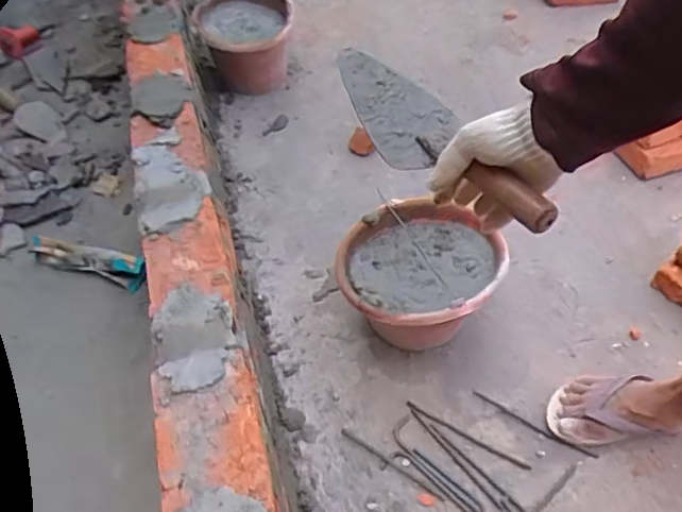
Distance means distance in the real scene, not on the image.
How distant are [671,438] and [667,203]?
48.4 centimetres

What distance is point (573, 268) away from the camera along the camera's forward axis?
3.413 feet

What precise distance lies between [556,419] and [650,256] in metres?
0.38

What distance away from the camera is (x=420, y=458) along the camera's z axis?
0.86 m

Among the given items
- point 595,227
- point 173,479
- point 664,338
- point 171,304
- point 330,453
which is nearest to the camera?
point 173,479

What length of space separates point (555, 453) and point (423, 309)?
28.1 cm

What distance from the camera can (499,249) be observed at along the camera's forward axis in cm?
87.3

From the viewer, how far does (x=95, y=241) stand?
115.0 centimetres

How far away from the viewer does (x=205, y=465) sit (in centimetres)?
59.5

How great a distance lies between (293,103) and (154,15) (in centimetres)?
35.0

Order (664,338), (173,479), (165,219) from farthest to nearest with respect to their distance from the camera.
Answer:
(664,338), (165,219), (173,479)

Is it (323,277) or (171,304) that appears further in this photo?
(323,277)

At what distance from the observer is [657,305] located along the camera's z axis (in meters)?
0.99

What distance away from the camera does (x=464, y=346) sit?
38.14 inches

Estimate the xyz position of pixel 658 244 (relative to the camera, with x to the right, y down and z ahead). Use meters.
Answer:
(0.573, -0.020, 1.070)

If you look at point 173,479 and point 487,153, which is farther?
point 173,479

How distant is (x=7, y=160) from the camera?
1.23 m

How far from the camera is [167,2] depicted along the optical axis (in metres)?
1.10

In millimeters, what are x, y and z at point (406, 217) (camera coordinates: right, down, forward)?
(104, -62, 943)

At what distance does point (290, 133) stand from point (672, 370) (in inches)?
33.29

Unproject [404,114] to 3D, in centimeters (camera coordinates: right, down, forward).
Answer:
(6.9, -15.4, 64.4)

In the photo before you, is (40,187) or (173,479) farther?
(40,187)

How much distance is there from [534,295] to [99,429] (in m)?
0.73
